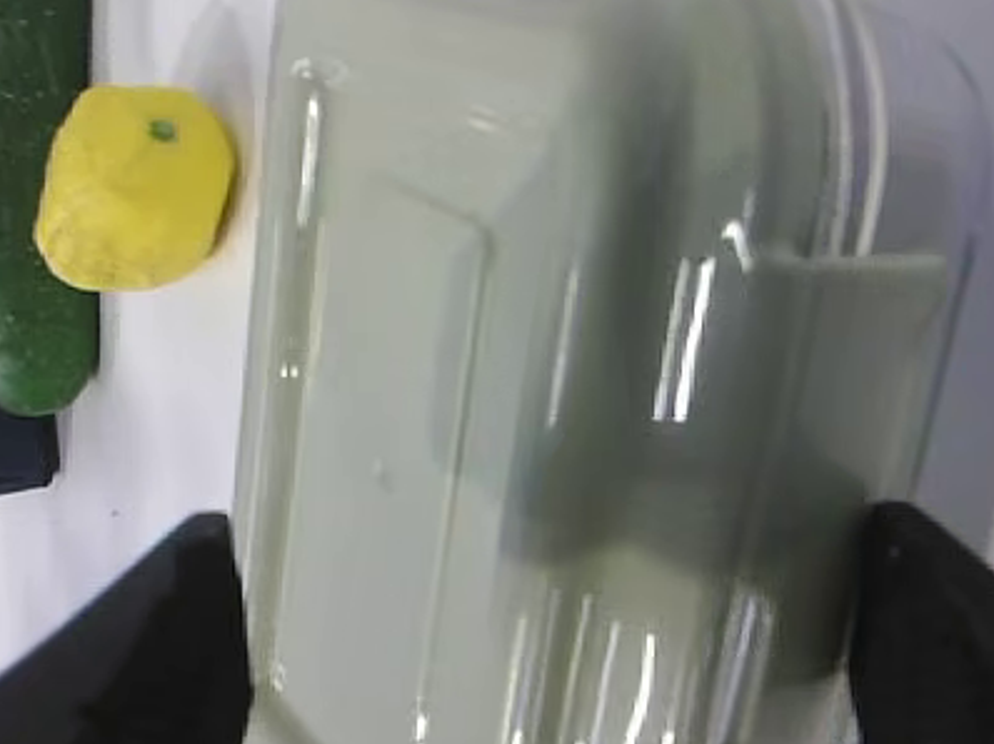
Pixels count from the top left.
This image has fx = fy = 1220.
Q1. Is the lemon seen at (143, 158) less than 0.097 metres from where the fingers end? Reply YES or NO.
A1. NO

